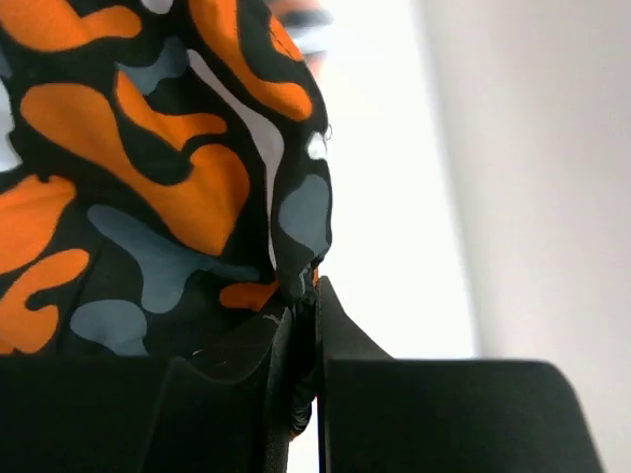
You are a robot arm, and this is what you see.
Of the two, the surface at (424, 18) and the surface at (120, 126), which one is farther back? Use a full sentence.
Of the surface at (424, 18) and the surface at (120, 126), the one farther from the camera is the surface at (424, 18).
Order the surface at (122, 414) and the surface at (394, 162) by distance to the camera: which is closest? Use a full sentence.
Of the surface at (122, 414) and the surface at (394, 162), the lower depth value goes to the surface at (122, 414).
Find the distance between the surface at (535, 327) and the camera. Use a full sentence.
The surface at (535, 327) lies at roughly 0.52 metres from the camera.
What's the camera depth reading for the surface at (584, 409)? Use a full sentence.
In this image, the depth of the surface at (584, 409) is roughly 0.50 metres.
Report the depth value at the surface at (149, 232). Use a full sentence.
From where the picture was taken, the surface at (149, 232) is about 0.15 metres away.
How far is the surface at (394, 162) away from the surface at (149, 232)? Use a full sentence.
Taking depth into account, the surface at (394, 162) and the surface at (149, 232) are 0.39 metres apart.
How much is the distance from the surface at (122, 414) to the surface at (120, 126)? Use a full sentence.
The distance of the surface at (122, 414) from the surface at (120, 126) is about 0.12 metres.
